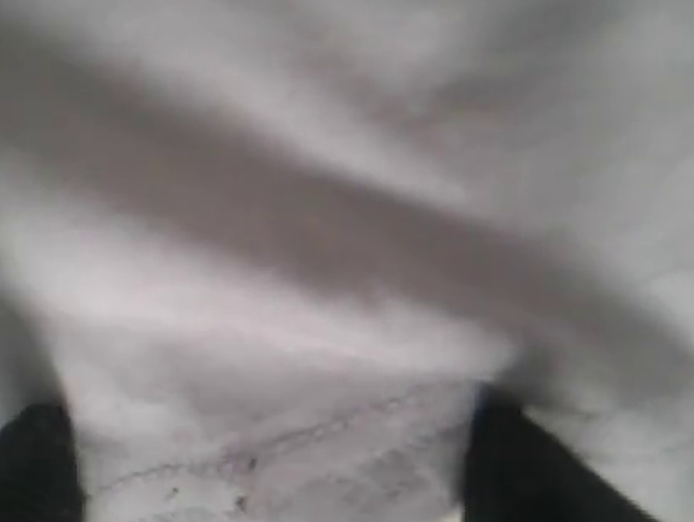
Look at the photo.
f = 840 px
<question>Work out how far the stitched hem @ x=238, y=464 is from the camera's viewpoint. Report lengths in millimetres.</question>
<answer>About 123 mm.</answer>
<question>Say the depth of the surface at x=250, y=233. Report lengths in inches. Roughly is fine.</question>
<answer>That's 4 in.</answer>
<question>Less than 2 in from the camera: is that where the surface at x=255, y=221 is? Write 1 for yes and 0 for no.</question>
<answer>0</answer>
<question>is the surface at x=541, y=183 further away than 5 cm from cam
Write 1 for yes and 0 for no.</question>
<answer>1</answer>
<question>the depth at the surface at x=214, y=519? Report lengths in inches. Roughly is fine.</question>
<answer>It's 5 in away.</answer>
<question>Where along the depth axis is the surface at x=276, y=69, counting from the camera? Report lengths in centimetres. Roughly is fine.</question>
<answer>That's 9 cm.</answer>
